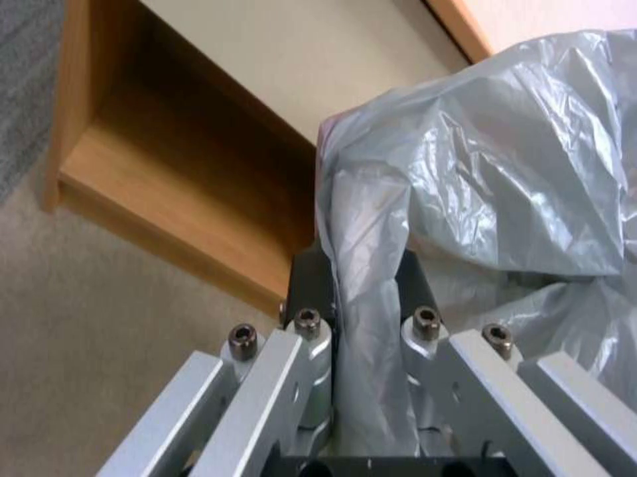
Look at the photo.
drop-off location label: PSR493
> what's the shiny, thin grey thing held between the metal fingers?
it's a plastic bag.
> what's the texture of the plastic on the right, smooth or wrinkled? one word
wrinkled
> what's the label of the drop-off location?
it's PSR493
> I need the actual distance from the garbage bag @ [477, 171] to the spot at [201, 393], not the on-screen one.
roughly 11.5 cm
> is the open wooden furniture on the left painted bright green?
no, it's a brown wood colour.
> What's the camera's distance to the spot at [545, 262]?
roughly 13.3 cm
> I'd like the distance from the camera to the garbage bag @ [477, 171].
roughly 12.8 cm
